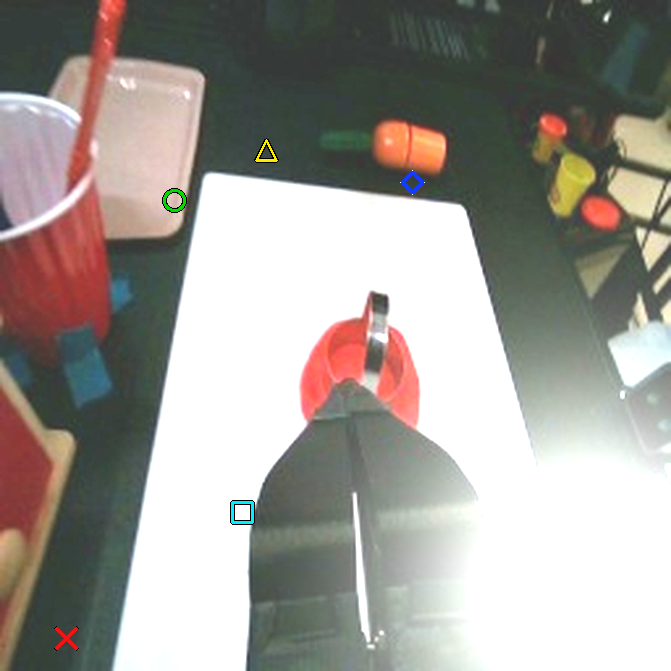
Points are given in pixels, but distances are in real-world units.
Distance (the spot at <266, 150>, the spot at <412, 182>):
16 centimetres
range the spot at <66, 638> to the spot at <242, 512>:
10 centimetres
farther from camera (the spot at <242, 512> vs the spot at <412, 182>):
the spot at <412, 182>
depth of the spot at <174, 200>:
38 centimetres
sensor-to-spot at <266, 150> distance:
44 centimetres
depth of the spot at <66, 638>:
22 centimetres
